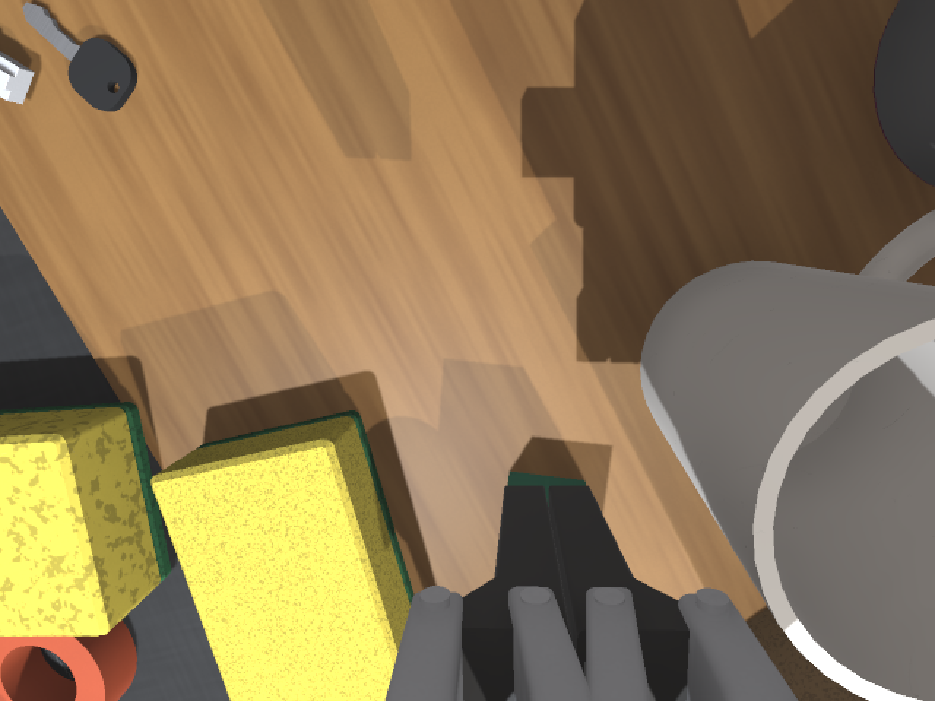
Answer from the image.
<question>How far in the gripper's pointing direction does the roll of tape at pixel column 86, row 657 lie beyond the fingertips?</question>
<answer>0.066 m.</answer>
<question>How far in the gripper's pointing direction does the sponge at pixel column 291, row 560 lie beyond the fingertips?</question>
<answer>0.043 m.</answer>
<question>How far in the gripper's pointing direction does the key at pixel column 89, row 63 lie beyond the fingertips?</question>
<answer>0.074 m.</answer>
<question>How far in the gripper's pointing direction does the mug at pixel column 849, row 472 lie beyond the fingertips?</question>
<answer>0.037 m.</answer>
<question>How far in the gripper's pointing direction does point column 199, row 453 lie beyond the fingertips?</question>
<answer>0.063 m.</answer>
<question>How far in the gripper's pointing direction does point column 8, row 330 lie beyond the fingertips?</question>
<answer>0.084 m.</answer>
